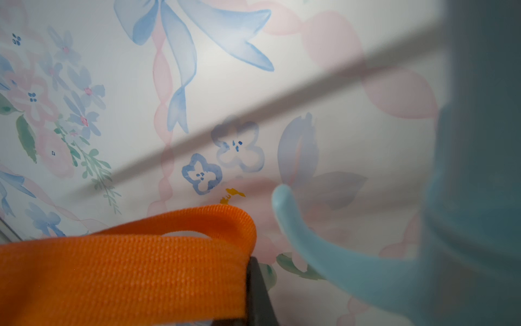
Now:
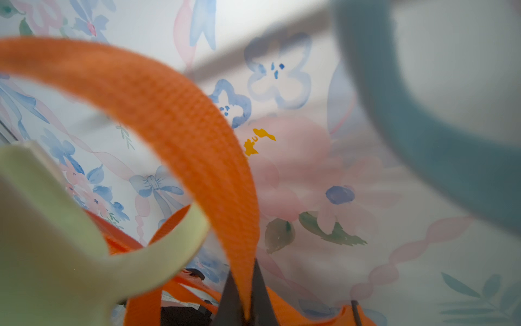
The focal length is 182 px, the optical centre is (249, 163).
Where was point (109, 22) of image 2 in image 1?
[100, 116]
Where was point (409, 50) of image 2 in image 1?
[324, 130]
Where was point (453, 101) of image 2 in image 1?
[361, 161]
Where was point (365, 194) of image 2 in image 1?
[324, 233]
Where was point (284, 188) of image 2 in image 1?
[259, 235]
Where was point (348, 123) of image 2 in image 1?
[297, 179]
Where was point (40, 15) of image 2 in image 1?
[38, 112]
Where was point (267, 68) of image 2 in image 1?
[229, 144]
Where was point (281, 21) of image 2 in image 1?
[235, 114]
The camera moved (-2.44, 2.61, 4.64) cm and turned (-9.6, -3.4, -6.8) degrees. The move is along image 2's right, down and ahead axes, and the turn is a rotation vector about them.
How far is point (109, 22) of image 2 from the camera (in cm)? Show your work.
In image 1: (100, 116)
Lens distortion: small, but non-square pixels can throw off triangulation
Depth by eye ~ 22.7 cm
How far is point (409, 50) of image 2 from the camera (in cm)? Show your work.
In image 1: (324, 130)
Lens distortion: small, but non-square pixels can throw off triangulation
Depth by eye ~ 14.0 cm
